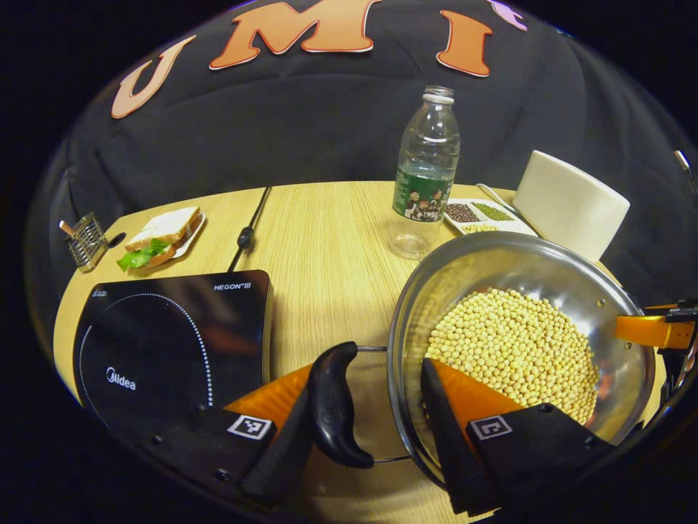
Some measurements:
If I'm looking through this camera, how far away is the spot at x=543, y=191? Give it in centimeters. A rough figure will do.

31 cm

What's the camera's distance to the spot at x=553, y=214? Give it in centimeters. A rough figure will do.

29 cm

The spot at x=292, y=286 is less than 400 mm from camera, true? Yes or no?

yes

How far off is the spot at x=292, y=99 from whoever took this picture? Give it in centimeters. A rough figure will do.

38 cm

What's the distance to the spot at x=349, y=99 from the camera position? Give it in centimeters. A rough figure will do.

40 cm

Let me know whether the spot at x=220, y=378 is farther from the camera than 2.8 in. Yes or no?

yes

